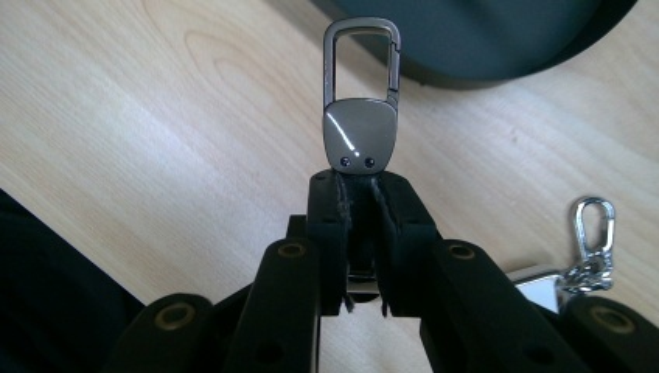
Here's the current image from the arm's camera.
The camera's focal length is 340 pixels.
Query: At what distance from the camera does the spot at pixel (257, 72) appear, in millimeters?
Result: 184 millimeters
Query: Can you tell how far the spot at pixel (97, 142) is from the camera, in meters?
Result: 0.190 meters
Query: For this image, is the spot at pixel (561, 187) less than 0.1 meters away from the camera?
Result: no
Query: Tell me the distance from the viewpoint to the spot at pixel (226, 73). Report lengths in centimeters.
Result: 18.4 centimeters
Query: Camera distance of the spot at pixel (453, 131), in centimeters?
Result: 18.5 centimeters
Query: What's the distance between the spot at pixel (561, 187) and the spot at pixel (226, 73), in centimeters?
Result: 19.6 centimeters
